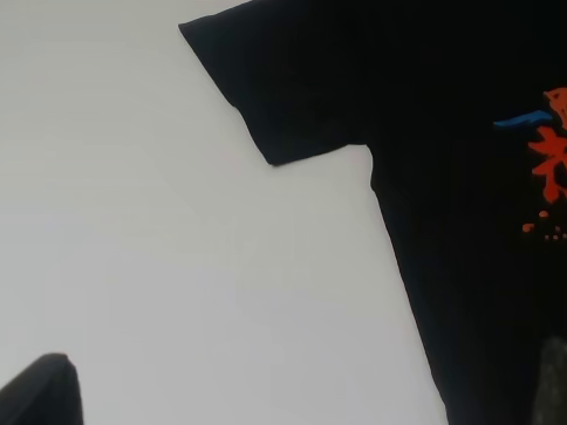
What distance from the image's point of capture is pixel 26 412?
0.10 m

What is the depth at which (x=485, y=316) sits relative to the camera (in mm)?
436

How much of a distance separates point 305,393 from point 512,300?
14.2 cm

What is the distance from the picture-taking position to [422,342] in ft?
1.41

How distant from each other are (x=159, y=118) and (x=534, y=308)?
0.993ft

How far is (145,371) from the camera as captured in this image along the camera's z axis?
41.9 cm

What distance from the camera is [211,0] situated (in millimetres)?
641

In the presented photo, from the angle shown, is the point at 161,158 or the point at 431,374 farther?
the point at 161,158

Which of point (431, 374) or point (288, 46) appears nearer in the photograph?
point (431, 374)

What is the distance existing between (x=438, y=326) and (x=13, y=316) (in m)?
0.26

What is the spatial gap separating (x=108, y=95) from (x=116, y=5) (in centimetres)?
11.8

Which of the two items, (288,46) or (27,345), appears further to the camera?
(288,46)

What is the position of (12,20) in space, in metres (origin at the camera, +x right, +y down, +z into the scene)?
(-0.238, -0.169, 0.625)

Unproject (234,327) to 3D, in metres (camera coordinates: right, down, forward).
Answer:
(-0.030, 0.071, 0.438)

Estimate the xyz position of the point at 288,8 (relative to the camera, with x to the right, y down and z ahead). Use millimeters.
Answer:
(5, -181, 628)

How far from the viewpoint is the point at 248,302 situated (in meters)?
0.45

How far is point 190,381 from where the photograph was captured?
41.6 cm

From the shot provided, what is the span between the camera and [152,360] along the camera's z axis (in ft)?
1.39

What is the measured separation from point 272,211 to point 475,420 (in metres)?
0.19

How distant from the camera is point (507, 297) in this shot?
17.53 inches

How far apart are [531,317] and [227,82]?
0.29 metres
